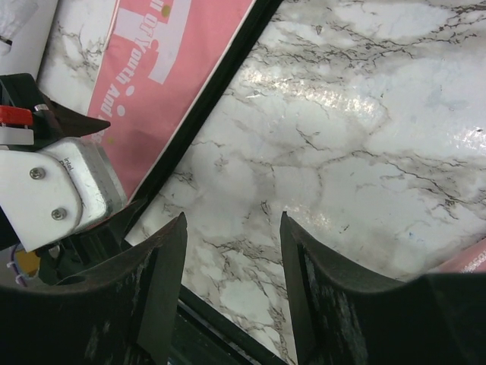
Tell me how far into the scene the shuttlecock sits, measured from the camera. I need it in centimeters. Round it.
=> 36 cm
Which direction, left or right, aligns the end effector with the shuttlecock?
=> left
